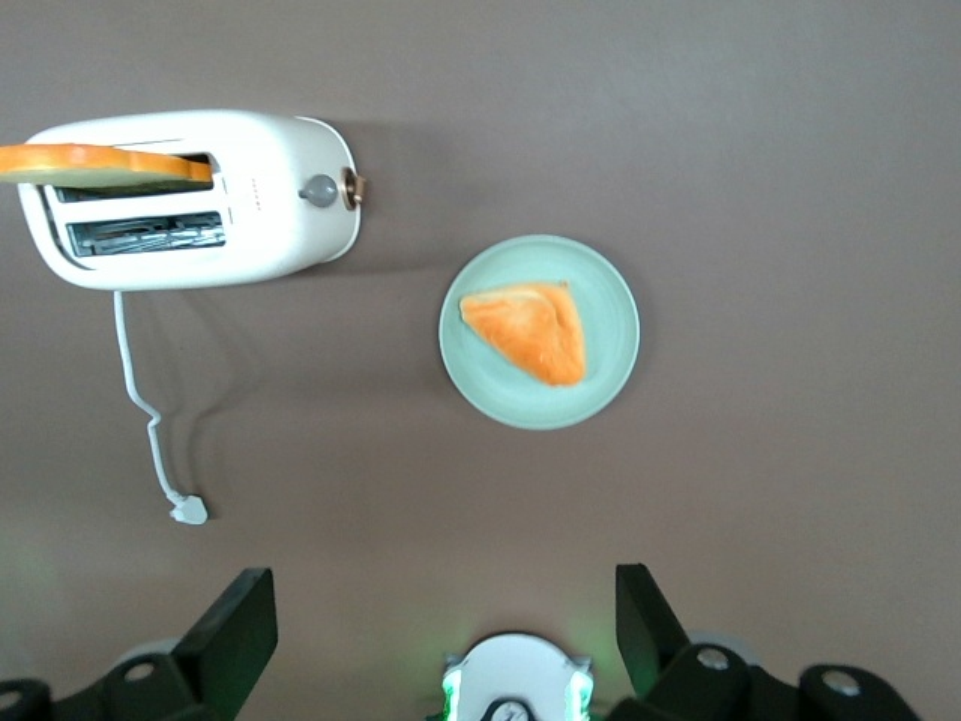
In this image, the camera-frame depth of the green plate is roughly 61.8 cm.
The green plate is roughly 20.4 cm across.
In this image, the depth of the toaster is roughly 42.6 cm.
